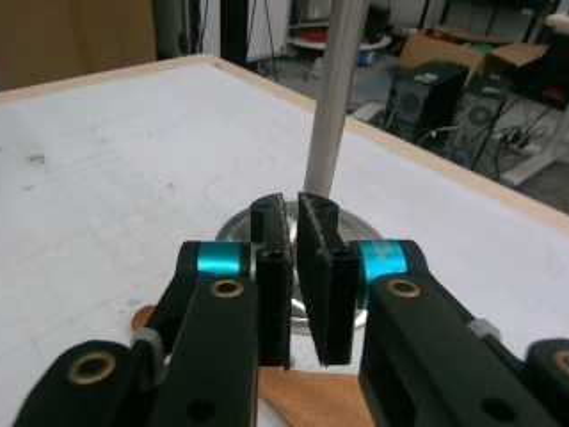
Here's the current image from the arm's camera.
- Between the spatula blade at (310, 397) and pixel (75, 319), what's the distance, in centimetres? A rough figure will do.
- Close to 16 centimeters.
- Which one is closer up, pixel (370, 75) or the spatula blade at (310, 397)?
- The spatula blade at (310, 397) is closer.
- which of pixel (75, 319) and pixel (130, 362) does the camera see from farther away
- I'd go with pixel (75, 319).
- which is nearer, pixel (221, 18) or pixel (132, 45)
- Going with pixel (221, 18).
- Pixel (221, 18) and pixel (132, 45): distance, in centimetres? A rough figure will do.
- approx 74 centimeters
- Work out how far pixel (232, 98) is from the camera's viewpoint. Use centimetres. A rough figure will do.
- About 56 centimeters.
